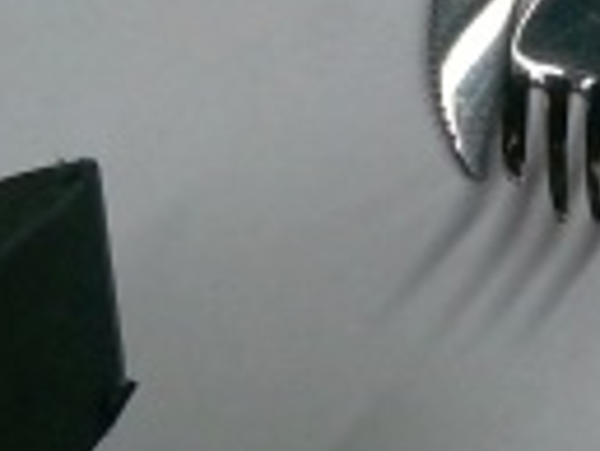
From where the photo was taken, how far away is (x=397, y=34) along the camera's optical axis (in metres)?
0.168

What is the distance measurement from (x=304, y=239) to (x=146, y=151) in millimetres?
29

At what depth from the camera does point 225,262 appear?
0.483ft

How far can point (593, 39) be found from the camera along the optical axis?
6.31 inches

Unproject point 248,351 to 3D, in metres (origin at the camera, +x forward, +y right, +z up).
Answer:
(0.140, -0.006, -0.016)

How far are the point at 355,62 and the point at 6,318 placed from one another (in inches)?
3.91

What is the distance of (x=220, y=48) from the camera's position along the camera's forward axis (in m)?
0.169

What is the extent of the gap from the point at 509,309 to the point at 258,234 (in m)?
0.037

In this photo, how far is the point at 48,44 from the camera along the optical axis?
0.171 m

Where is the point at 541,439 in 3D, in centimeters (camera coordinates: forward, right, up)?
(13.0, 3.1, -2.8)

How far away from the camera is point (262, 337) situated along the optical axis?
0.141m

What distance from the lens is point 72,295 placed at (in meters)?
0.083

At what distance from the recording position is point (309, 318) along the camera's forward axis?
0.465 ft

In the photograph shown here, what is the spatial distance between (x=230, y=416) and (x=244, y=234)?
0.088ft

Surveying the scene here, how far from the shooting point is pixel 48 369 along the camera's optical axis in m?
0.081

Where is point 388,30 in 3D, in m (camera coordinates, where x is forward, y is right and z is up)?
(0.169, 0.015, 0.033)

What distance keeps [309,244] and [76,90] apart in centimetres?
4.6

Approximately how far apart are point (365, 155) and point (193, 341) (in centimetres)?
3.8
